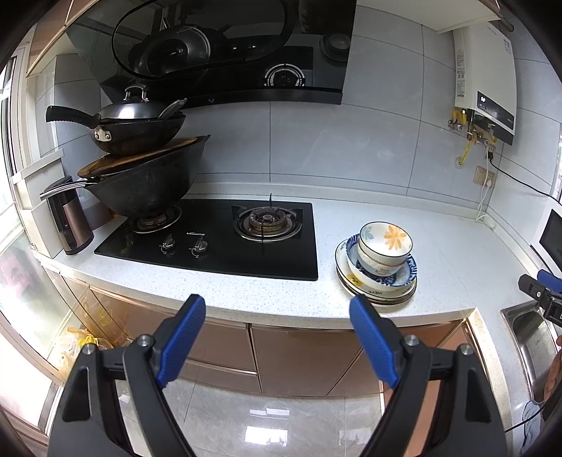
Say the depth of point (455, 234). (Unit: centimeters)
Around 65.7 centimeters.

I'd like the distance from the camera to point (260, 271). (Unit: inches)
Around 19.6 inches.

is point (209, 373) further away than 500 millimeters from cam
Yes.

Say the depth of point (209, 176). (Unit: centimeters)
Around 87.1 centimeters.

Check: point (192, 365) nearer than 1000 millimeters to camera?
Yes.

